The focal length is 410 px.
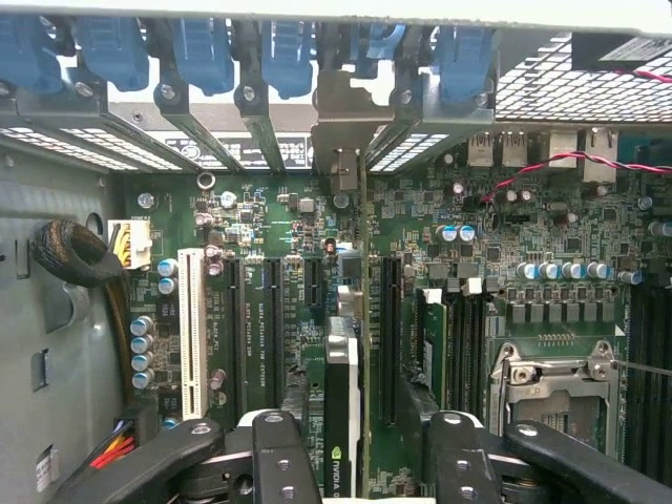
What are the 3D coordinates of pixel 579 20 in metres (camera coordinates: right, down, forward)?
(0.042, -0.041, 0.070)

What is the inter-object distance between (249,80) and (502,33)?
6.5cm

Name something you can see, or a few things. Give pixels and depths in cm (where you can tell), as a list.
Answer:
- empty processor socket (552, 383): 22.8 cm
- gpu (342, 387)
- green motherboard (261, 222): 21.6 cm

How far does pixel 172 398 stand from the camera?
8.48 inches

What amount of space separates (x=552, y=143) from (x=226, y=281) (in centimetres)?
17.4

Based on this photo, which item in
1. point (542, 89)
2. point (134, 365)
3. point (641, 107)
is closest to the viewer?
point (542, 89)

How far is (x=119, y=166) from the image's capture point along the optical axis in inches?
7.39

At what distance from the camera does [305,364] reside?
8.74 inches

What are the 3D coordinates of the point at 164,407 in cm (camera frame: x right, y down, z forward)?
(-8.9, 7.9, 21.4)

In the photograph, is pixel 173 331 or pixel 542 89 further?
pixel 173 331

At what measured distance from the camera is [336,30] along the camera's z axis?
0.10 metres

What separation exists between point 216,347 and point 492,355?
0.493 ft

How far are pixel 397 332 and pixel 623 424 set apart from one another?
0.480ft

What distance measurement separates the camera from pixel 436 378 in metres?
0.21

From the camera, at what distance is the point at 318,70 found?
0.11 m

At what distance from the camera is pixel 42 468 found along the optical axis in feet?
0.51

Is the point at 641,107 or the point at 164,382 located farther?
the point at 164,382

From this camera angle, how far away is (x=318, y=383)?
0.22m
